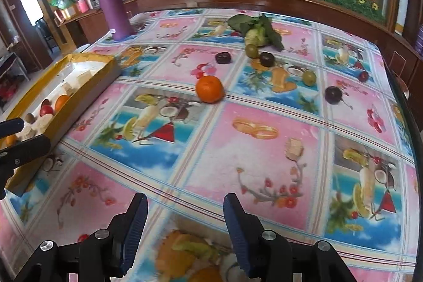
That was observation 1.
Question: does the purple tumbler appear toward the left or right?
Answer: left

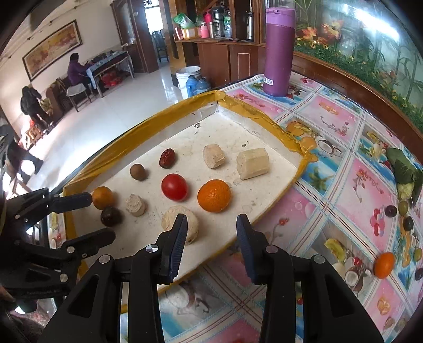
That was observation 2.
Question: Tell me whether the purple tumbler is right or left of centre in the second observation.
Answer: right

